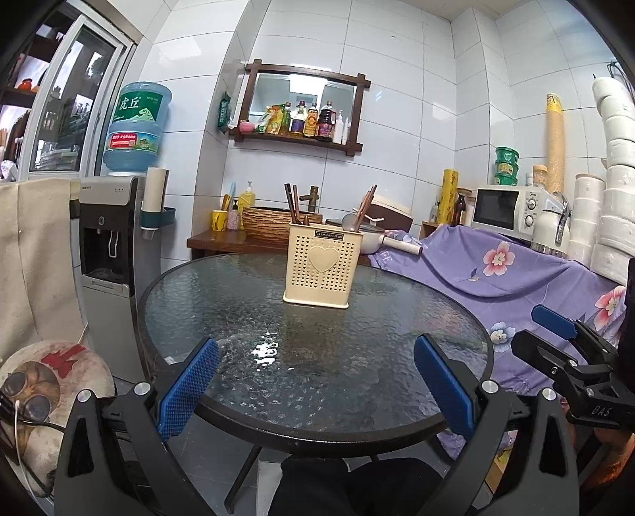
**Look at the basket at x=322, y=253. Is the purple flowered cloth at x=488, y=273 farther from the camera than that, or closer?**
farther

**If we moved the purple flowered cloth at x=488, y=273 instead of the camera, which way sideways would it need to go to be horizontally centred in the photo?**
left

**Which direction, right or left, would a robot push the basket at x=322, y=253 to get it to the purple flowered cloth at x=488, y=273?**
right

**In terms of width, is the basket at x=322, y=253 smaller than 310 millimetres? True or false?**
true

